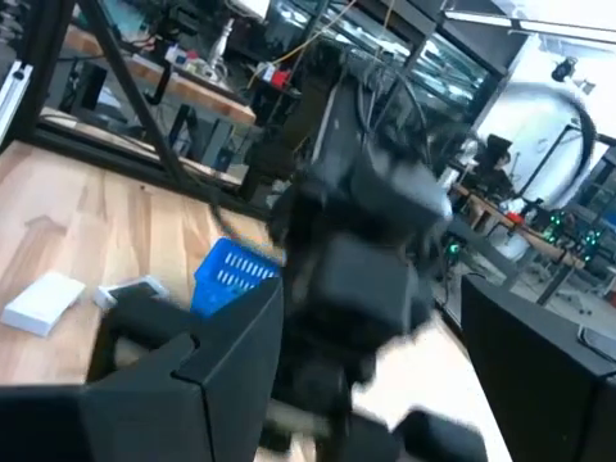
**Question:** Guess the length of the white charger block at pixel x=31, y=313.
A) 59 mm
B) 30 mm
C) 16 mm
**Answer:** A

**Question:** depth from camera for the white charger block at pixel x=31, y=313
A) 327 mm
B) 495 mm
**Answer:** A

